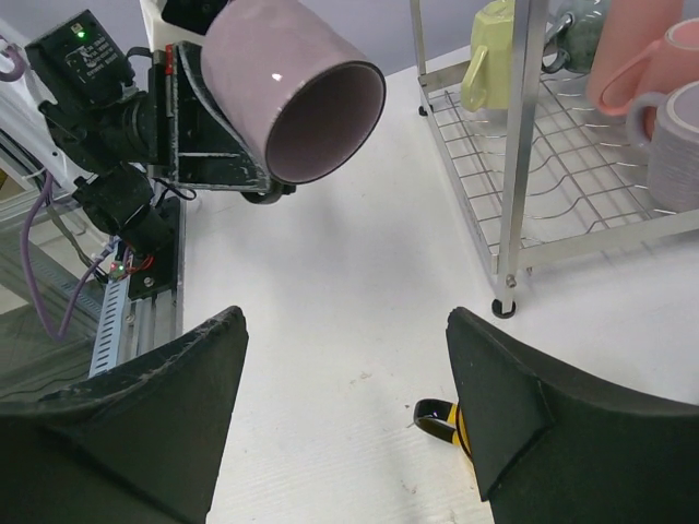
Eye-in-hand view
**Question:** The lilac mug at [673, 146] should sit in the middle of the final image. Adding canvas is not allowed, only trimming: which side, right or left?
A) right B) left
**Answer:** B

**Question:** A guess about which side of the lilac mug at [673, 146] the ribbed lilac-grey mug at [265, 57] is on turned out incorrect. Which side was guessed, left or right?
A) left B) right
**Answer:** B

**Question:** In an image editor, if I drag the ribbed lilac-grey mug at [265, 57] horizontally until it overlaps the gripper, which direction, left or right, do I drag?
A) right B) left
**Answer:** A

**Question:** If an editor dragged the two together until they overlapped, respecting occlusion by depth, which of the lilac mug at [673, 146] or the ribbed lilac-grey mug at [265, 57] would stay fully visible?
A) the lilac mug B) the ribbed lilac-grey mug
**Answer:** B

**Question:** If the camera may only move in a straight line, which of the ribbed lilac-grey mug at [265, 57] or the lilac mug at [673, 146] is the shorter trip to bump?
A) the lilac mug B) the ribbed lilac-grey mug
**Answer:** B

